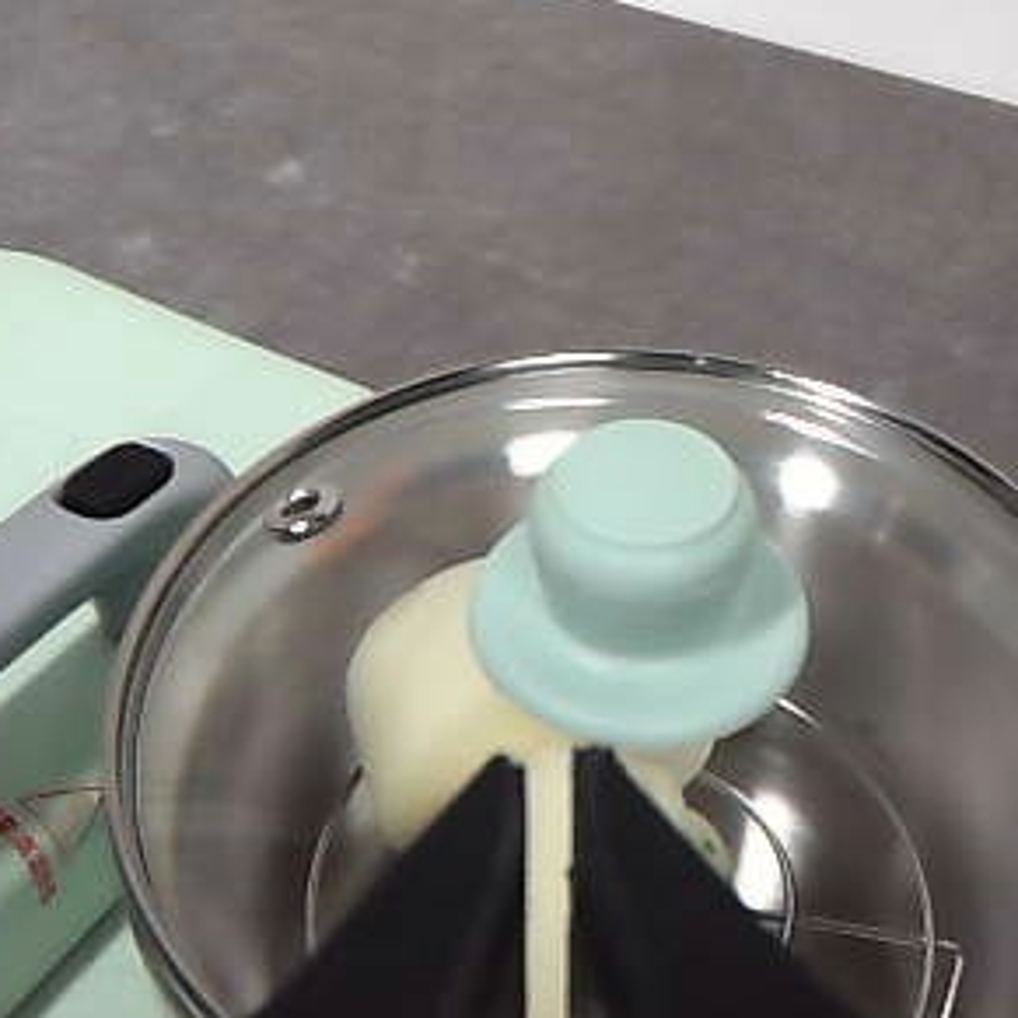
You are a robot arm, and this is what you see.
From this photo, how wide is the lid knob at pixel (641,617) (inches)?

about 1.7 in

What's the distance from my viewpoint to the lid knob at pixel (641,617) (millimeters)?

about 207 mm

